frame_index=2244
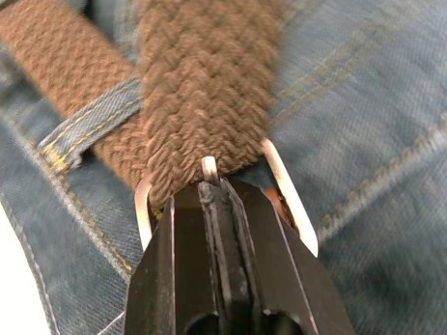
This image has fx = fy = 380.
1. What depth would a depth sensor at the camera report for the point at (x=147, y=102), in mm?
84
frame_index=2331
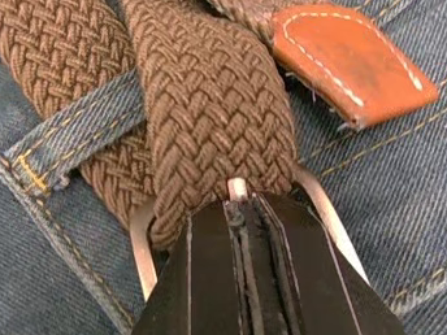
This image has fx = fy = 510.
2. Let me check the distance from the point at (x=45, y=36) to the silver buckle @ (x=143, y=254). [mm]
59
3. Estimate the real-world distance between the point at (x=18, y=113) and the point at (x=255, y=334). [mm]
93
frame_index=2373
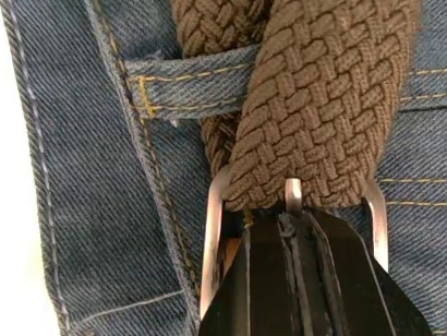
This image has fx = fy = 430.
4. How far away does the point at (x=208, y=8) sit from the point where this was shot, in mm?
85
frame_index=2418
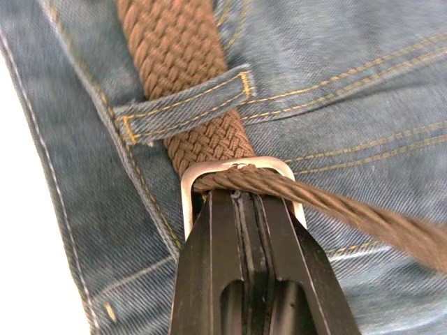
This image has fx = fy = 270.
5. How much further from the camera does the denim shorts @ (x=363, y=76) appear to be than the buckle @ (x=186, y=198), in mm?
32
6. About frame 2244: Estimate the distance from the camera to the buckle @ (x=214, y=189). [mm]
78
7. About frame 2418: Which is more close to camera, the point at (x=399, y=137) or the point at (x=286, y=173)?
point at (x=286, y=173)
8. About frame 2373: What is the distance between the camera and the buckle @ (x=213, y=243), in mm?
89
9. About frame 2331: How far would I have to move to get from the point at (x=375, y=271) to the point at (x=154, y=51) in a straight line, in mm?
61
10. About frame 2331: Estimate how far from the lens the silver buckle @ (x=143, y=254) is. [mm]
92
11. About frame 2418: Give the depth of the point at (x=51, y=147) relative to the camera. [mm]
100
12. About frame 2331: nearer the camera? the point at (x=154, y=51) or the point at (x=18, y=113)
point at (x=154, y=51)
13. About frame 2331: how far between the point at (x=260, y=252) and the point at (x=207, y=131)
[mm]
28
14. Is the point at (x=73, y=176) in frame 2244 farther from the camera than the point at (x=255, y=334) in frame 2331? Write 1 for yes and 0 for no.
1
